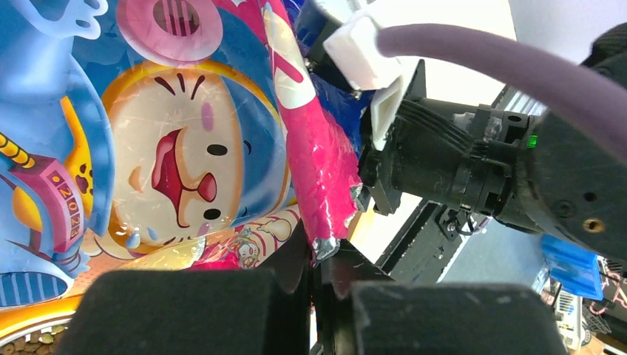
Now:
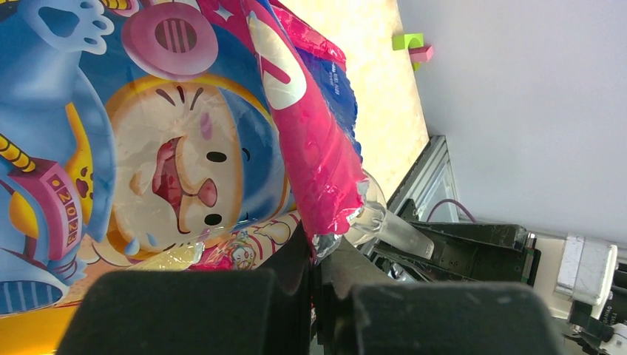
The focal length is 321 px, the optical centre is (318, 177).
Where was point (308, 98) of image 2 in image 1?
moved
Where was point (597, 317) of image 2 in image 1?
out of view
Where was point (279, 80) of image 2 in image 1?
moved
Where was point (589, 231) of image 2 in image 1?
out of view
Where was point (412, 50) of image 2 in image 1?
out of view
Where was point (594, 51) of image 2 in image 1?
out of view
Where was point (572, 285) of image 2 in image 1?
out of view
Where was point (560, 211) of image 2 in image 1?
out of view
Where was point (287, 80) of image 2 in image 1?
moved
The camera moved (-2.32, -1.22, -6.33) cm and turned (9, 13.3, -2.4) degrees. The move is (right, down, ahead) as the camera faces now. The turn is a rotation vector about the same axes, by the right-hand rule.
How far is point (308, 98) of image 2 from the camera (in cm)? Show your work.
Same point in image 1: it moved, so can't triangulate
Estimated depth ~ 9.8 cm
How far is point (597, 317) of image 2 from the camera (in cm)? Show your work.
Same point in image 1: out of view, so can't triangulate
Estimated depth ~ 20.4 cm
